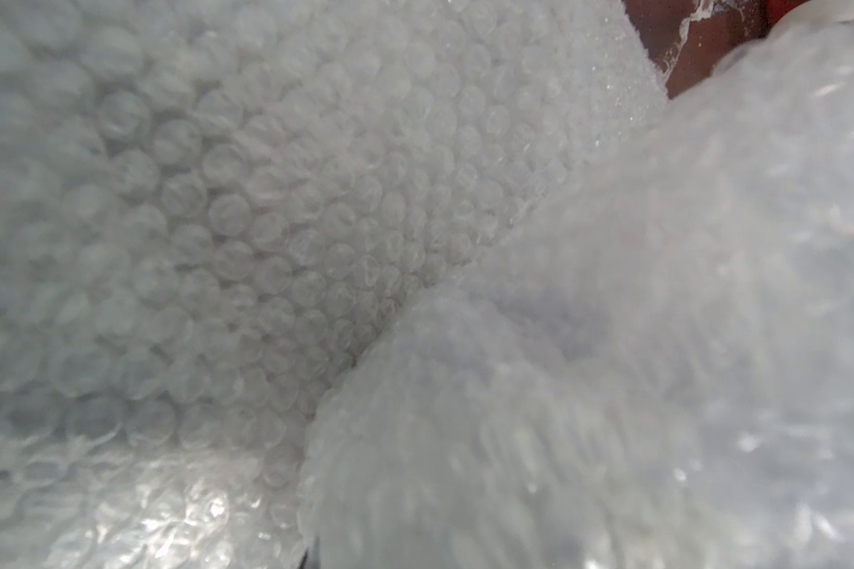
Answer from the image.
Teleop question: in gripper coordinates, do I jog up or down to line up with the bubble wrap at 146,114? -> up
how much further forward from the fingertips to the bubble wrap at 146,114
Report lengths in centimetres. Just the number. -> 2.5
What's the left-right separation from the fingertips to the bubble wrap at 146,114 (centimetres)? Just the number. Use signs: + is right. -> -4.6
